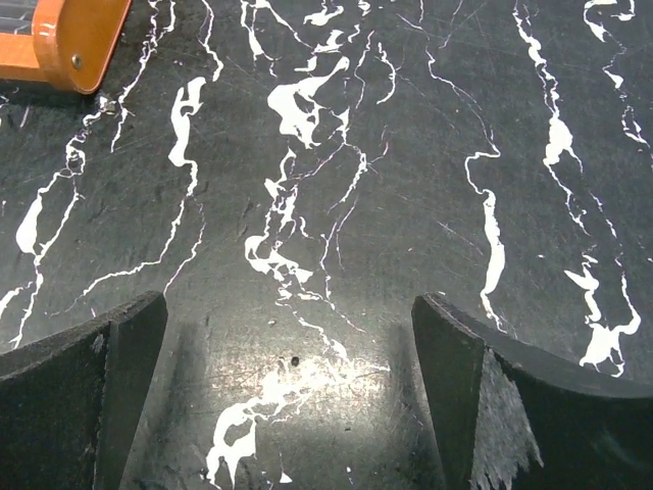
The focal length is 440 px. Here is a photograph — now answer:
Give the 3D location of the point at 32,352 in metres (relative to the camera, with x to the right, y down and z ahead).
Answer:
(-0.065, 0.024, 0.094)

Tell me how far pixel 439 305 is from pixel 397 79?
13.9 centimetres

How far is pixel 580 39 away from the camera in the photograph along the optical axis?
0.789 ft

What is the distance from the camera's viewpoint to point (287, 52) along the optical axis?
0.752 feet

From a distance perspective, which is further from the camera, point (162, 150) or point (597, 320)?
point (162, 150)

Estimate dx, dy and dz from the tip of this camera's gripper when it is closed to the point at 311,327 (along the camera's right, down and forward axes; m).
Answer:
(0.008, 0.013, 0.024)

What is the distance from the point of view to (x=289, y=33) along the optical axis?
0.234 m

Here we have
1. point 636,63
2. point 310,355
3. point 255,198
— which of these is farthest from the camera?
point 636,63

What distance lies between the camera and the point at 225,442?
155 millimetres

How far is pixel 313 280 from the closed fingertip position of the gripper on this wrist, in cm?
3.3

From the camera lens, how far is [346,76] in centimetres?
22.4

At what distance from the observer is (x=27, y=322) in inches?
6.62

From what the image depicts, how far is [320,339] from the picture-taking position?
0.171 m

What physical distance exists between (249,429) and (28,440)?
9.5cm

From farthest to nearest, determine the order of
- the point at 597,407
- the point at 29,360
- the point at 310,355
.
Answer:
the point at 310,355, the point at 29,360, the point at 597,407

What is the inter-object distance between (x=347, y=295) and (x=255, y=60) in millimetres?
132

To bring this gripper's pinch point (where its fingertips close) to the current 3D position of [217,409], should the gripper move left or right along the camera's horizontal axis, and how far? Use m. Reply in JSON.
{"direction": "left", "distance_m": 0.026}

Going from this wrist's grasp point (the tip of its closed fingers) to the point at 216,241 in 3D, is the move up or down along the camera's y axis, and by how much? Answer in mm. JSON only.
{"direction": "up", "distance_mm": 21}

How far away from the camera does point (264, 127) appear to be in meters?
0.210

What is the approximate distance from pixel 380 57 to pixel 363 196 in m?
0.083

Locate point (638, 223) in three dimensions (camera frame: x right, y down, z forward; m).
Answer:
(0.136, -0.010, 0.197)

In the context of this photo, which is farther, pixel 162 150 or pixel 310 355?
pixel 162 150

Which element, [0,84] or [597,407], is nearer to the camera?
[597,407]

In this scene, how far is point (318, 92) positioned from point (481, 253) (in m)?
0.109

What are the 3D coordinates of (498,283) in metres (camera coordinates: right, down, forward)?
(0.070, 0.016, 0.183)

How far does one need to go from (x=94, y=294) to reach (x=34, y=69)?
0.104 meters

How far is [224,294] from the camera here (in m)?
0.176
